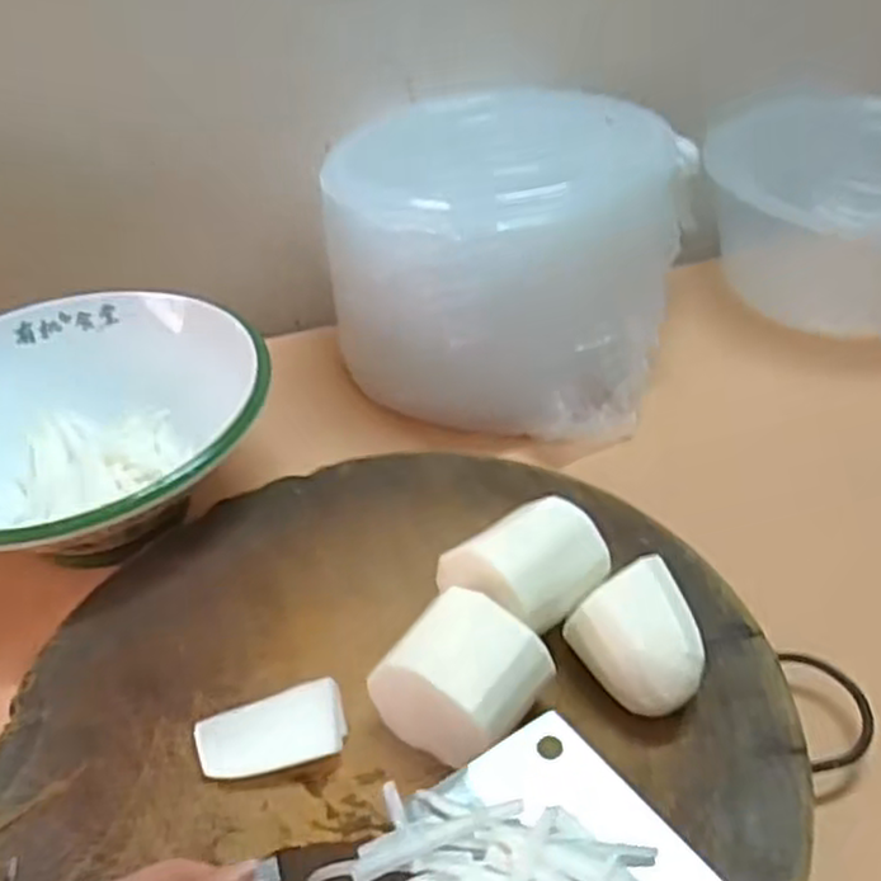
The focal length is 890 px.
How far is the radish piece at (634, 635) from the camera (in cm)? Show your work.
Edge pixels: (599, 586), (689, 700)
Real size ≈ 6.5 cm
Apparent size = √((689 − 599)² + (700 − 586)²) = 145 px
Depth = focal length × real size / apparent size = 890 × 6.5 / 145 = 39.9 cm
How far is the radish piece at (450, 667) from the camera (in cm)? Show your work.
Edge pixels: (515, 617), (404, 743)
Real size ≈ 7.3 cm
Apparent size = √((515 − 404)² + (743 − 617)²) = 168 px
Depth = focal length × real size / apparent size = 890 × 7.3 / 168 = 38.7 cm
